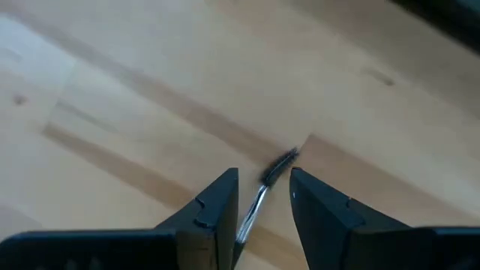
1. How far does the thin brush seen at (x=277, y=169) sit from the gripper fingertips, in cm? Number only.
0.9
